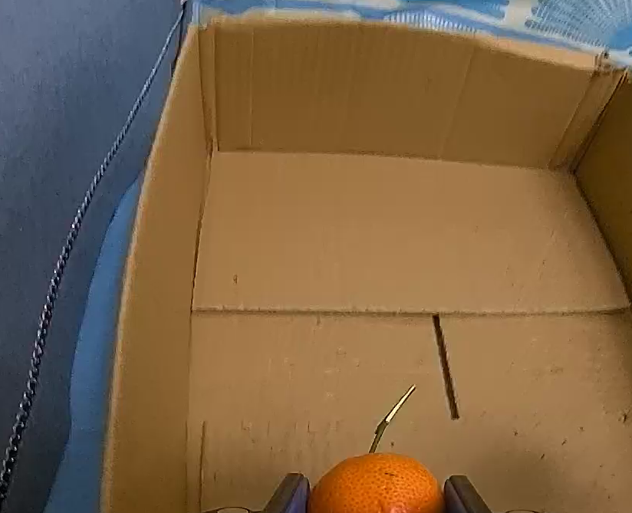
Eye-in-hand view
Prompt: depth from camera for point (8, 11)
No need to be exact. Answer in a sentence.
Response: Looking through the camera, point (8, 11) is about 30 cm away.

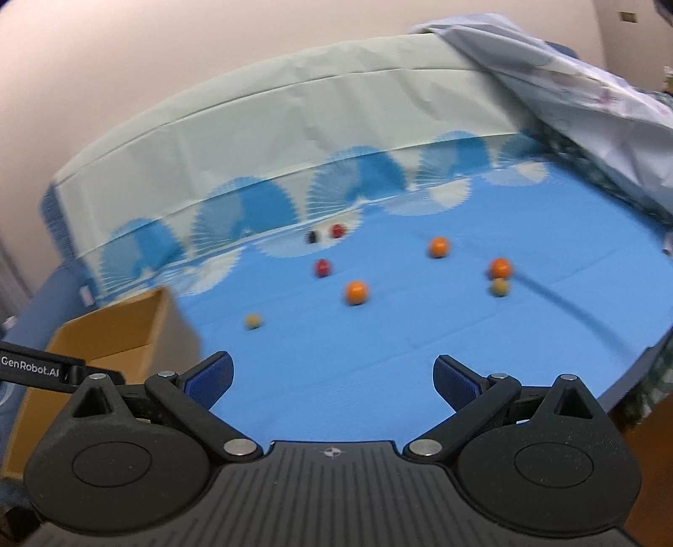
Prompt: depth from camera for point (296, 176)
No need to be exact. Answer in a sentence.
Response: Looking through the camera, point (296, 176) is about 73 cm away.

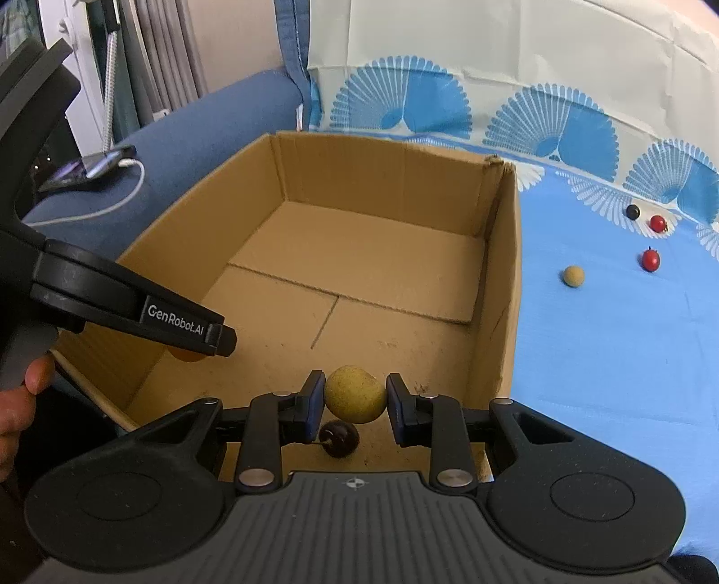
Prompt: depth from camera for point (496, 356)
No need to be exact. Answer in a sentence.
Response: Looking through the camera, point (496, 356) is about 17 cm away.

